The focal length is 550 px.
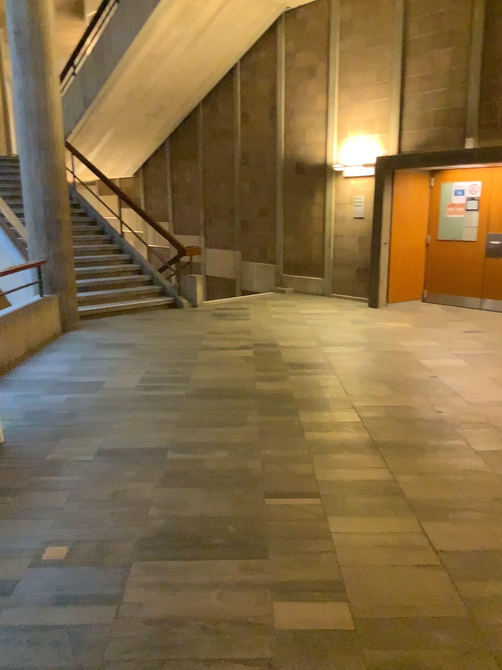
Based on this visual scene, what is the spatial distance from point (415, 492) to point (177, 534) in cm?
131

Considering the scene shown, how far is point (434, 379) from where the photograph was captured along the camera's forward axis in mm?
4918

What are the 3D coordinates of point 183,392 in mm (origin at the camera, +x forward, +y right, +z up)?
(4621, -557, -540)

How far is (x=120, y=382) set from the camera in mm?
4910

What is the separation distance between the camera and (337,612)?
2129mm

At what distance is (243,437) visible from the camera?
3.76 m

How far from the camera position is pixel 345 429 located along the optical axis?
3.89 meters

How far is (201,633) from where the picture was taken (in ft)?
6.66

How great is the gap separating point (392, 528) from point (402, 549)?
0.56 feet

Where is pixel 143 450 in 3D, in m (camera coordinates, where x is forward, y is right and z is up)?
(3.57, -0.68, -0.79)

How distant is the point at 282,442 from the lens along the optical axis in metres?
3.68

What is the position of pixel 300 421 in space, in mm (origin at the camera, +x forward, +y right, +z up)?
(4023, 368, -679)

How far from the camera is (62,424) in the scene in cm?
400

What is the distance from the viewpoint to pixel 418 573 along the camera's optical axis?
2348mm

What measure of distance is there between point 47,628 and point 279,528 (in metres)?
1.10

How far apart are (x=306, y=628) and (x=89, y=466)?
177 centimetres

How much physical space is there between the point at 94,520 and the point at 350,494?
1341 mm

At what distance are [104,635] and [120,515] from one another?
2.67ft
